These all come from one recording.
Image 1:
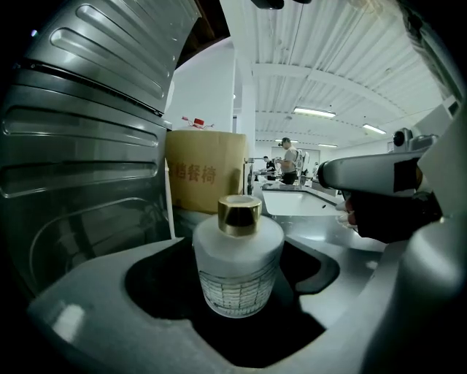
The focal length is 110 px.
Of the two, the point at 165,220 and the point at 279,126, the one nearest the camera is the point at 165,220.
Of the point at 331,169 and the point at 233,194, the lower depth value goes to the point at 331,169.
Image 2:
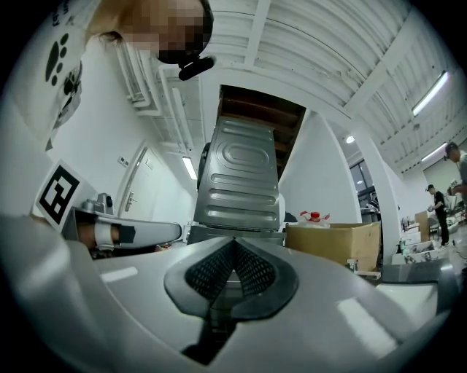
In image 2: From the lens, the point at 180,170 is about 3151 millimetres away.
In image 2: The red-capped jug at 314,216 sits 664 millimetres from the camera.
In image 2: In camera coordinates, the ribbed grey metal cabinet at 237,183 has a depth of 626 millimetres.
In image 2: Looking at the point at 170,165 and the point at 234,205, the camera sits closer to the point at 234,205.
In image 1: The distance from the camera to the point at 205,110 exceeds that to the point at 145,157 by 765 millimetres.
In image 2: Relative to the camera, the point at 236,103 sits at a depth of 1288 millimetres.
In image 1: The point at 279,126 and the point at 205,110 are 4123 millimetres apart.
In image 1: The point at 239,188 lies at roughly 563 millimetres from the camera.
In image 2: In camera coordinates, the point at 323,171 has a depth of 1089 millimetres.
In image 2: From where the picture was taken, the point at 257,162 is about 699 millimetres away.
